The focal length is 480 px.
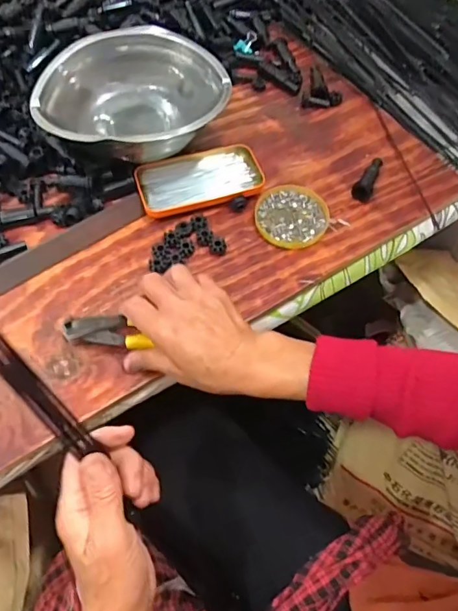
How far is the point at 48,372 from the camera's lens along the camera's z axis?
18.03 inches

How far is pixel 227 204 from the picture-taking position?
567 mm

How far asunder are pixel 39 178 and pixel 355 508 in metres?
0.914

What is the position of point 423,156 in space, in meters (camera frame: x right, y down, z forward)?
(0.253, -0.194, 0.628)

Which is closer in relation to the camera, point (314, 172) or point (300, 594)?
point (300, 594)

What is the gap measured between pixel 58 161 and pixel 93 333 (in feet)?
0.776

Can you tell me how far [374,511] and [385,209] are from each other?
73.1cm

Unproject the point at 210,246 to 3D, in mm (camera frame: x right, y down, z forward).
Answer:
(-20, -65, 531)

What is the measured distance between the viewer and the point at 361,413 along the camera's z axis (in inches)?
14.01

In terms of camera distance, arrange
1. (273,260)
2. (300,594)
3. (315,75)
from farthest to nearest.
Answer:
(315,75) → (273,260) → (300,594)

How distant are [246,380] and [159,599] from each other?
0.320m

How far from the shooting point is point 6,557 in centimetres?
69.8

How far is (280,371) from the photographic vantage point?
0.378 metres

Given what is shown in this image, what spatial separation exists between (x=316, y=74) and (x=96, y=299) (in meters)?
0.457

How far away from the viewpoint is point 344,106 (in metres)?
0.676

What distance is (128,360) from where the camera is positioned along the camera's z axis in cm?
45.5

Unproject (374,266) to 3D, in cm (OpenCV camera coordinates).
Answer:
(17.4, -4.7, 57.7)

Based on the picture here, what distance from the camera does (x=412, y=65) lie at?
71.1 cm

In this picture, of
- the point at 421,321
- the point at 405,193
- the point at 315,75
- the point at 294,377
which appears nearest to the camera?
the point at 294,377

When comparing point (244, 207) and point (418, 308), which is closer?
point (244, 207)

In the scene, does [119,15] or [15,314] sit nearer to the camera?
[15,314]

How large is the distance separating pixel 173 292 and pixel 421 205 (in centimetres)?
33.7

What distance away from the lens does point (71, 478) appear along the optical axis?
345mm
